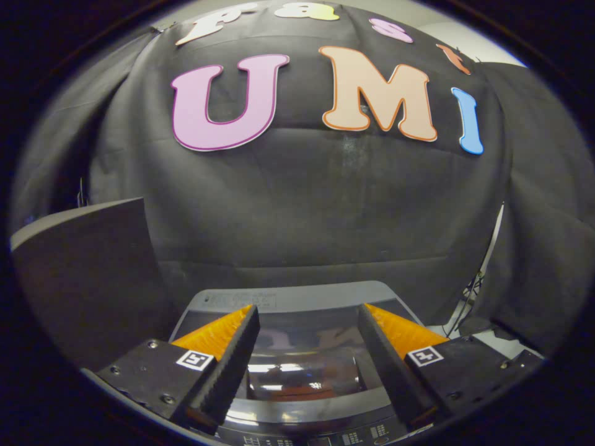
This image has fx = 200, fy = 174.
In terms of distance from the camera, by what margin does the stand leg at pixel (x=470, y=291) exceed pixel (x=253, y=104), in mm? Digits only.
341
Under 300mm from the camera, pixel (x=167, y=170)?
no
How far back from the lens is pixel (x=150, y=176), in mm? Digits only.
400
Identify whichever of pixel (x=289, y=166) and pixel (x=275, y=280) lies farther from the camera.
pixel (x=275, y=280)
